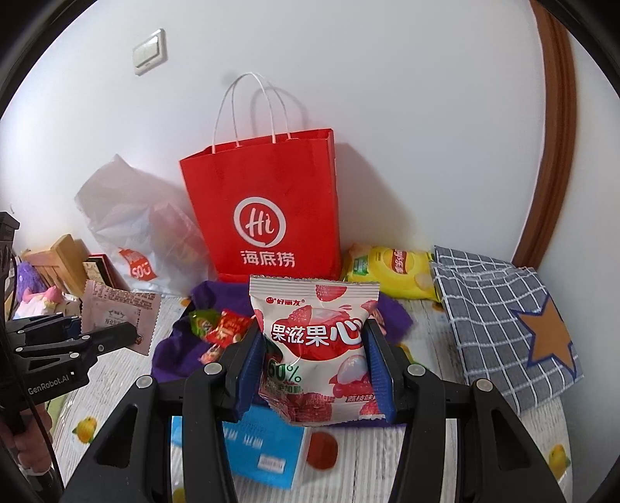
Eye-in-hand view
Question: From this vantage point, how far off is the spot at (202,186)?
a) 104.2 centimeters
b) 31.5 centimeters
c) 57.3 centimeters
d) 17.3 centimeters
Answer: b

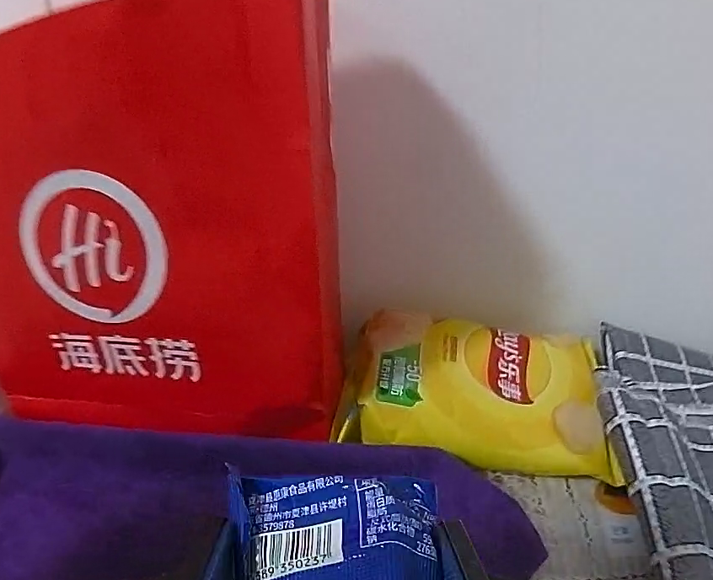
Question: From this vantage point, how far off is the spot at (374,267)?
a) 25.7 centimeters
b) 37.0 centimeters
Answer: b

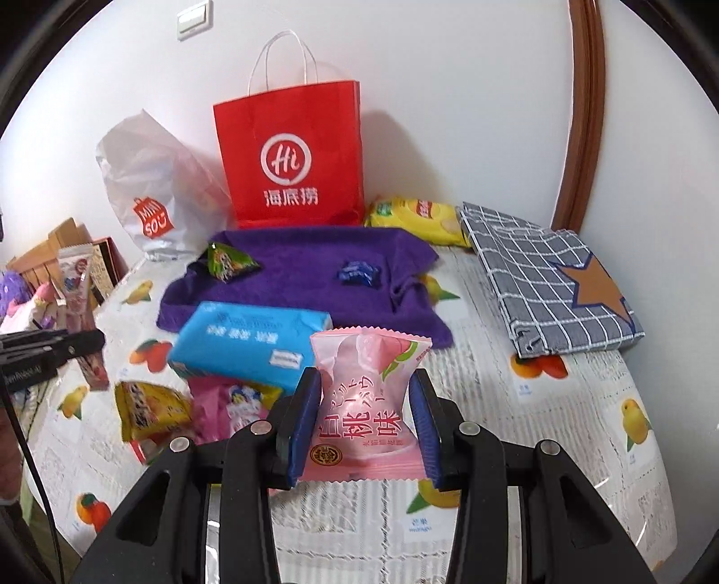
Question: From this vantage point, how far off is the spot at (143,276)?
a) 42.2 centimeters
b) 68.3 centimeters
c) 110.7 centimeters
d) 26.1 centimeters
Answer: a

